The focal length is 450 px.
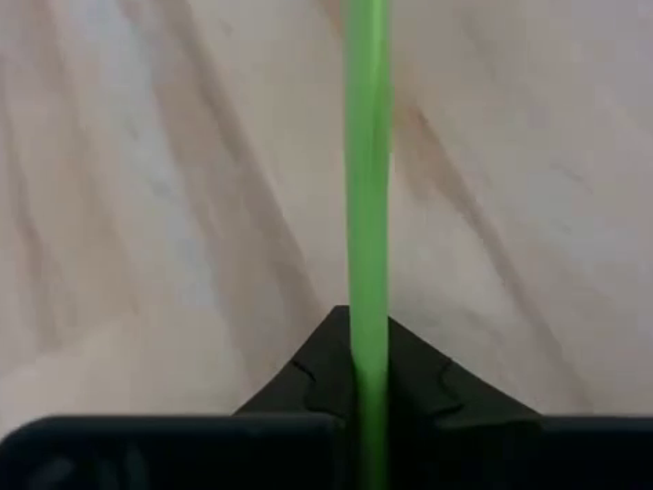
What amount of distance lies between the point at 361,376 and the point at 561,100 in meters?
0.12

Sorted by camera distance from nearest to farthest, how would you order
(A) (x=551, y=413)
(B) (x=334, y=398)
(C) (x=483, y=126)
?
(B) (x=334, y=398)
(A) (x=551, y=413)
(C) (x=483, y=126)

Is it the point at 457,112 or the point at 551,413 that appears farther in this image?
the point at 457,112

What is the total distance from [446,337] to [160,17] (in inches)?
5.89

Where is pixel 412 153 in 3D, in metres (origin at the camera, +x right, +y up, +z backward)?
(0.027, 0.029, -0.144)

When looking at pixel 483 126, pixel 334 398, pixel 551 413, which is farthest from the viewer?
pixel 483 126

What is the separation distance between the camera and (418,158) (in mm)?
144

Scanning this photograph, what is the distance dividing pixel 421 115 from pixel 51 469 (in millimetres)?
139

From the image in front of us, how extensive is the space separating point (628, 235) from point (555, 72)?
5.6 centimetres

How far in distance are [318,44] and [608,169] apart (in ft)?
0.33

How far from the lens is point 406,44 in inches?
6.06

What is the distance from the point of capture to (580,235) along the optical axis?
132 mm

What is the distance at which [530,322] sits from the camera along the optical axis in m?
0.13

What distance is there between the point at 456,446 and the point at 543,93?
12.9 cm

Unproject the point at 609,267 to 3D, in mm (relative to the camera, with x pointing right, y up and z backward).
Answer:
(81, -6, -129)

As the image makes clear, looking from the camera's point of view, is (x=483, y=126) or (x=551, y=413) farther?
(x=483, y=126)

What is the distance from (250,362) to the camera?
132mm

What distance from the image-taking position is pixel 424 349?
7.9 cm

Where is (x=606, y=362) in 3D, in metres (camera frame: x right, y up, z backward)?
(0.076, -0.032, -0.123)

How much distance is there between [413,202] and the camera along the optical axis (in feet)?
0.46

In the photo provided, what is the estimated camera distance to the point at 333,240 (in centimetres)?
13.8

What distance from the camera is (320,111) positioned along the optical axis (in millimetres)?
146

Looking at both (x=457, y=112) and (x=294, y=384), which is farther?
(x=457, y=112)
